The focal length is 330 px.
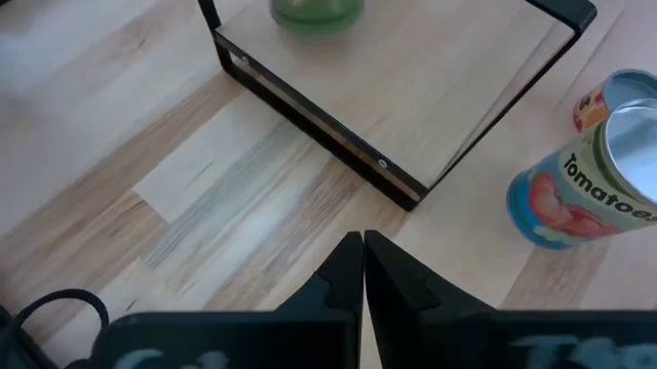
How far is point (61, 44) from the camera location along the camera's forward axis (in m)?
0.293

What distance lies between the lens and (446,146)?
0.757 ft

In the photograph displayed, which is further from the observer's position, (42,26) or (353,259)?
(42,26)

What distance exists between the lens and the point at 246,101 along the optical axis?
28.4 cm

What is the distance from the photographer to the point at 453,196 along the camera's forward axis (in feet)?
0.869

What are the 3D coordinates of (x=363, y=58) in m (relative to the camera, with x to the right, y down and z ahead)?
(0.024, -0.098, 0.253)

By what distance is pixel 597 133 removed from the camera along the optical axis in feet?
0.604

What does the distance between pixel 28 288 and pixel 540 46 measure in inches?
16.57

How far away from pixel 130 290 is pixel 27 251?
0.080 m

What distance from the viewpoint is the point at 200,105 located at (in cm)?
28.0

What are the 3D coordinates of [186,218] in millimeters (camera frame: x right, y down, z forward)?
(-108, 23, 245)

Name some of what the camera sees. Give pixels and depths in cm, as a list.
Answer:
- tomato can (589, 190): 18.9 cm

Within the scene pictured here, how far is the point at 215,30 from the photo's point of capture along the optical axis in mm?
254

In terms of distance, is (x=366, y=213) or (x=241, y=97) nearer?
(x=366, y=213)

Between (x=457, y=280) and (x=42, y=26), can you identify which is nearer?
(x=457, y=280)

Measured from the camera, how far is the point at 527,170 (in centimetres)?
25.6

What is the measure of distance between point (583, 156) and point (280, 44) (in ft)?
0.705

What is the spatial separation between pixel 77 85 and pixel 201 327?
334 millimetres
